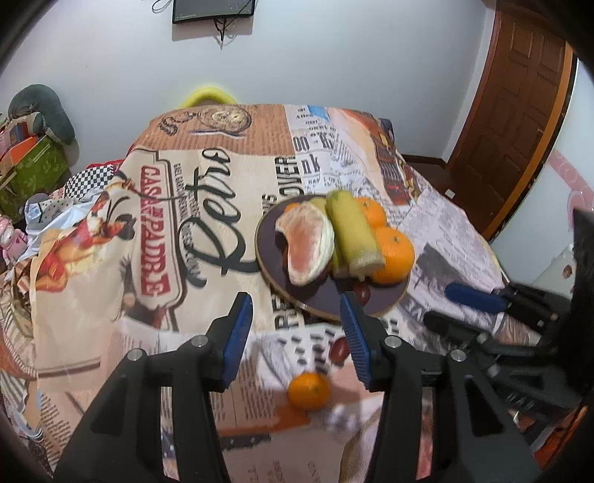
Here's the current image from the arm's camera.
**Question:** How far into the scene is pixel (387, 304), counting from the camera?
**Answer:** The camera is 22.7 centimeters from pixel (387, 304).

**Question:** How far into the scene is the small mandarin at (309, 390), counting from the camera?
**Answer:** The camera is 15.0 centimeters from the small mandarin at (309, 390).

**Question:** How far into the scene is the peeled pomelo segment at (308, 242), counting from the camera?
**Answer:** The camera is 19.9 centimeters from the peeled pomelo segment at (308, 242).

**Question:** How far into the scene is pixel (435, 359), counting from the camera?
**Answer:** The camera is 6.4 centimeters from pixel (435, 359).

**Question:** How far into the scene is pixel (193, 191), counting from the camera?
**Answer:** The camera is 32.1 centimeters from pixel (193, 191).

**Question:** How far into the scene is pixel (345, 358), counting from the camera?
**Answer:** The camera is 18.6 centimeters from pixel (345, 358).

